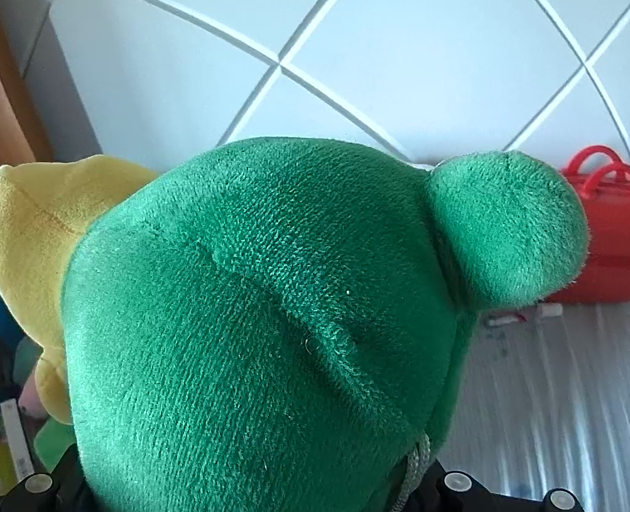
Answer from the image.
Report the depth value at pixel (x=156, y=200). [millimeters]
Maybe 75 mm.
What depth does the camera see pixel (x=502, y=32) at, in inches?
Depth: 21.1 in.
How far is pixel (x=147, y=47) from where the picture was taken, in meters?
Approximately 0.533 m.
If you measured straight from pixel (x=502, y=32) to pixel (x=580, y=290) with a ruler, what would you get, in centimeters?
Just about 48.4 cm.
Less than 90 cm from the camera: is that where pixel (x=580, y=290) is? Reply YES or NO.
YES.
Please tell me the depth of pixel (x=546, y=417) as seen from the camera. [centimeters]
It's 49.2 cm away.
